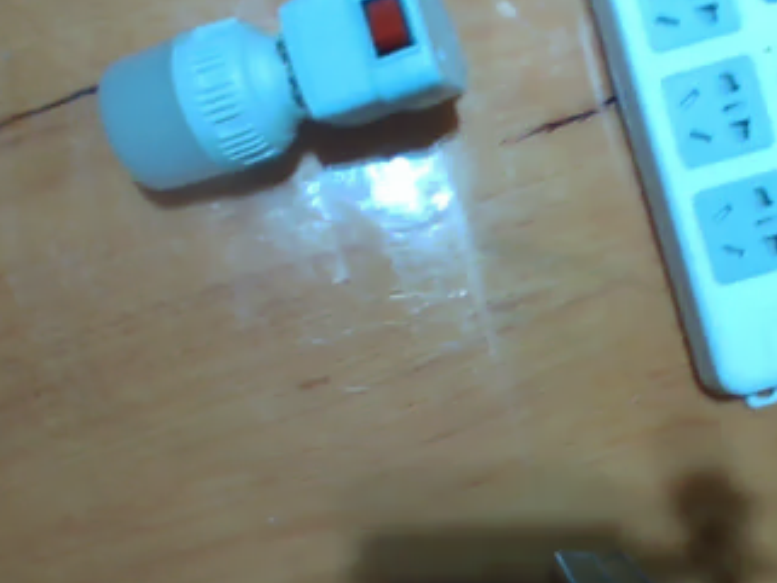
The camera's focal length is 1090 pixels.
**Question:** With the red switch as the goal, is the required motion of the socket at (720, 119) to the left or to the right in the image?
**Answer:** Left

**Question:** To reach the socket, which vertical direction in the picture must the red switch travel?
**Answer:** Down

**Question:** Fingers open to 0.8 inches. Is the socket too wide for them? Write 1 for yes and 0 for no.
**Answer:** 1

